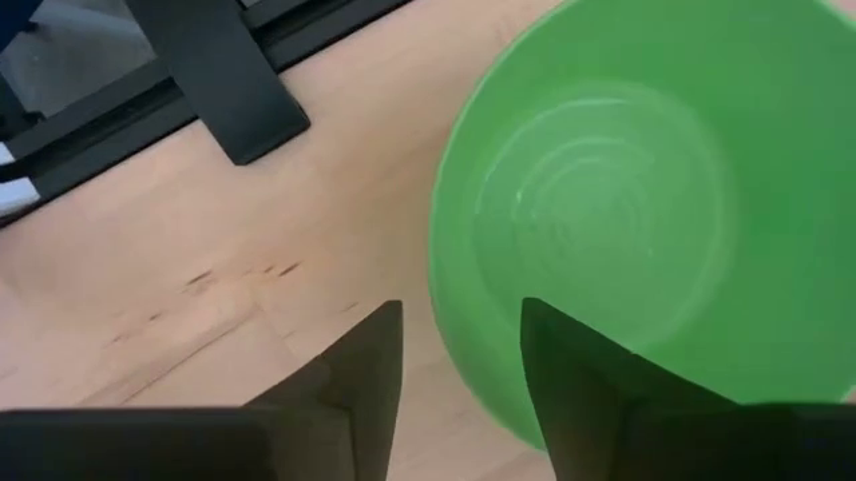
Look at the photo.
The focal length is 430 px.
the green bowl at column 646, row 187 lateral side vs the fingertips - Right
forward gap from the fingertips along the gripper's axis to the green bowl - 4.1cm
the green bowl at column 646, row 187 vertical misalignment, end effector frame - Up by 2.3cm
